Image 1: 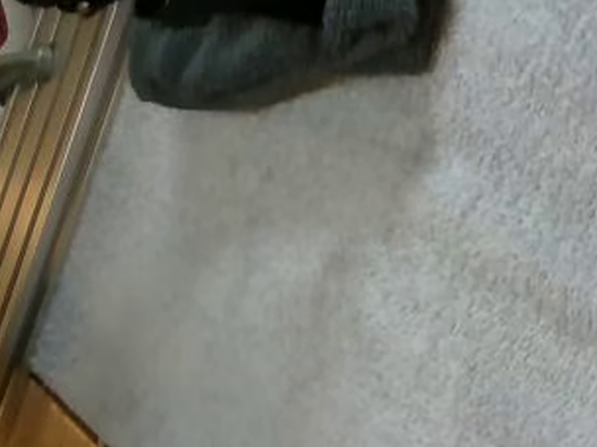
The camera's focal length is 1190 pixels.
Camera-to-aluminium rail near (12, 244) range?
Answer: 0.618 m.
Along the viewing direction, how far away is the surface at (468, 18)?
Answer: Looks like 0.396 m.
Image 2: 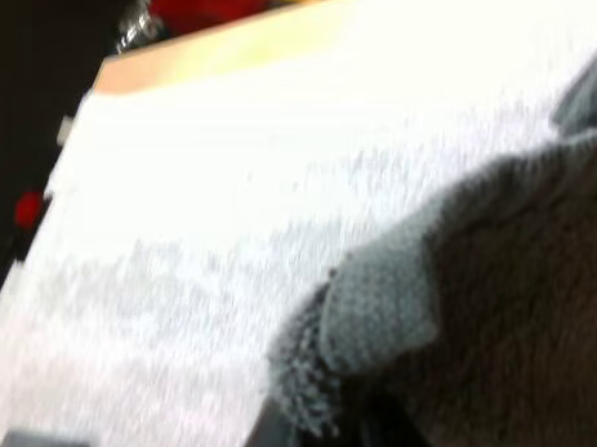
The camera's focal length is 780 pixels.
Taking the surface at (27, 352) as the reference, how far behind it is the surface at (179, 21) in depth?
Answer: 0.534 m, approximately.
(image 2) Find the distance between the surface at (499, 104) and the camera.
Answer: It's about 0.417 m away.
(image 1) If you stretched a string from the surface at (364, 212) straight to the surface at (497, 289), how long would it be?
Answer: Best guess: 0.071 m.
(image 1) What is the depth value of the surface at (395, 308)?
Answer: It's roughly 0.399 m from the lens.
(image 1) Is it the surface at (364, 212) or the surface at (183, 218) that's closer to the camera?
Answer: Looks like the surface at (364, 212).
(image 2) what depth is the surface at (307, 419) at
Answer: The surface at (307, 419) sits about 0.096 m away.
